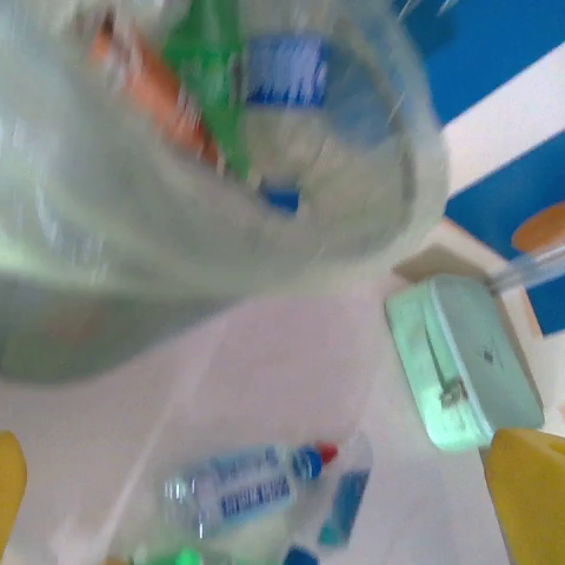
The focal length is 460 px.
Q: how far are the fingertips from the green bottle located at 203,50? A rough figure will do.
284 mm

